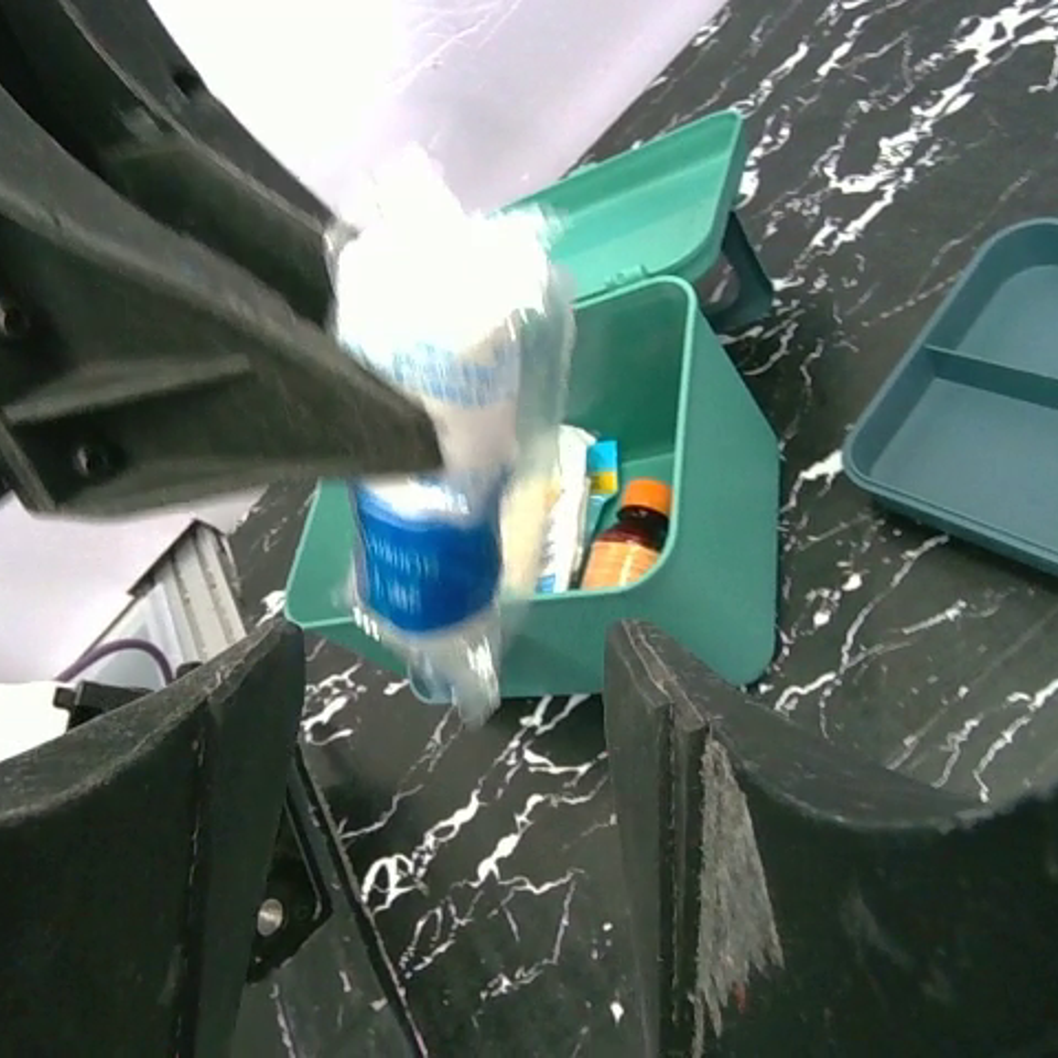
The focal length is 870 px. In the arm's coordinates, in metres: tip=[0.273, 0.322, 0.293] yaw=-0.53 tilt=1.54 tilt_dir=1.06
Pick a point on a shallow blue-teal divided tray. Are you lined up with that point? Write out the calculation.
Shallow blue-teal divided tray: pixel (1034, 428)
Spot straight below the gripper: (877, 930)
Gap right in the image: about 0.124 m
Gap up in the image: about 0.190 m
Image right, in the arm's axes = (cos(yaw), sin(yaw)) = (cos(-0.53), sin(-0.53)) = (0.863, -0.506)
Image up, in the arm's axes = (-sin(yaw), cos(yaw)) = (0.506, 0.863)
Move = gap right * image right + gap up * image up = 0.124 * (0.863, -0.506) + 0.190 * (0.506, 0.863) = (0.203, 0.101) m
New position = tip + move = (0.273, 0.322) + (0.203, 0.101) = (0.476, 0.423) m
Length of the move = sqrt(0.203^2 + 0.101^2) = 0.227 m
Lined up (within 0.02 m)? 0.227 >= 0.02, so no
